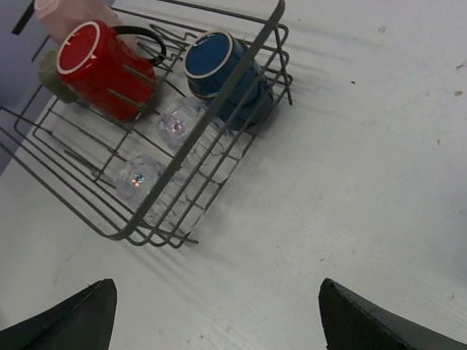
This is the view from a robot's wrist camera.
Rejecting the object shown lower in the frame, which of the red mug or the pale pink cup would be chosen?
The pale pink cup.

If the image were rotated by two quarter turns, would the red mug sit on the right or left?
Right.

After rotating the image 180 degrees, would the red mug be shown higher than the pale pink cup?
Yes.

